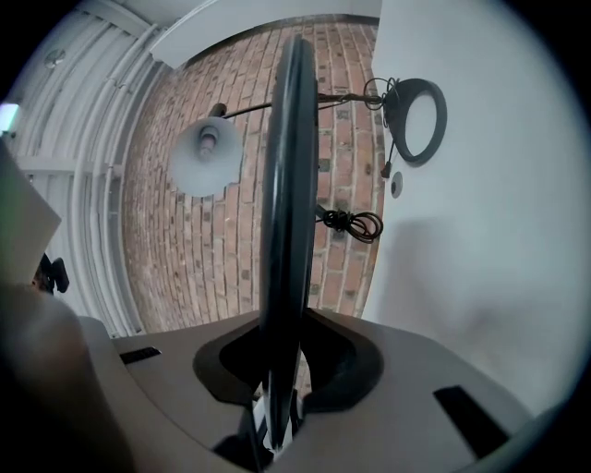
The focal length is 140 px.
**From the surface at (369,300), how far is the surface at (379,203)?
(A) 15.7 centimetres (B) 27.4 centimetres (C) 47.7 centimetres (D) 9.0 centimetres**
B

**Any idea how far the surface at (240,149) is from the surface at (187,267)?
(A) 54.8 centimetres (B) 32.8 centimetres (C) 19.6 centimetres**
A

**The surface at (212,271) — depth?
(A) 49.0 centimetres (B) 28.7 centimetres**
A

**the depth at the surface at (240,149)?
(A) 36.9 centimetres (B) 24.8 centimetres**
B

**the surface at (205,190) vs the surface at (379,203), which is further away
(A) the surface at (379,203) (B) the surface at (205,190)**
A

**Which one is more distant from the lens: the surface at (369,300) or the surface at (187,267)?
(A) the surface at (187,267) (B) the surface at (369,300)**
A

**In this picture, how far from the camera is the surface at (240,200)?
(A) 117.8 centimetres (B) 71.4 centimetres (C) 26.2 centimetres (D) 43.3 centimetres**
D

